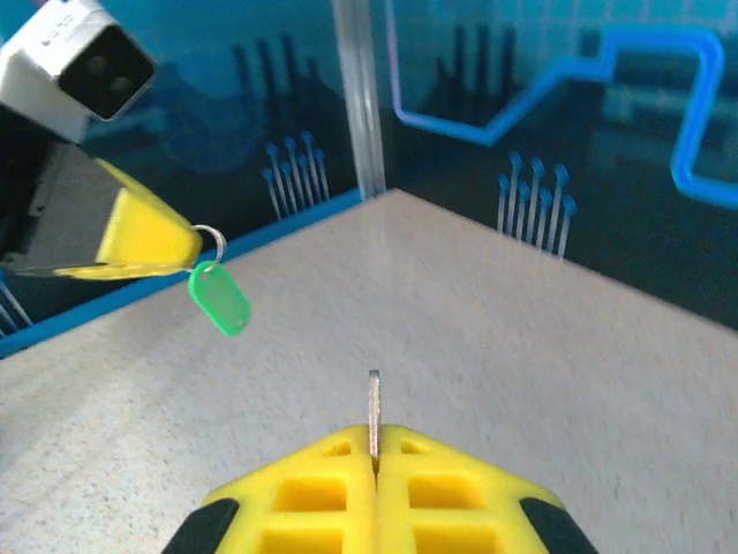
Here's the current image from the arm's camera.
how much farther the surface at (393, 298) is than the surface at (436, 366): 110 millimetres
the surface at (714, 341) camera range: 491 millimetres
nearer item, the surface at (37, 224) vs the surface at (361, 257): The surface at (37, 224)
true distance the surface at (714, 341) to the surface at (471, 260): 307 millimetres
lens-to-surface at (471, 260) distance: 670 millimetres
the surface at (295, 269) z-depth: 705 millimetres
straight-line distance the surface at (436, 366) to the surface at (361, 257): 257 millimetres
estimated 3D distance, the surface at (393, 298) to the surface at (295, 269): 177 millimetres
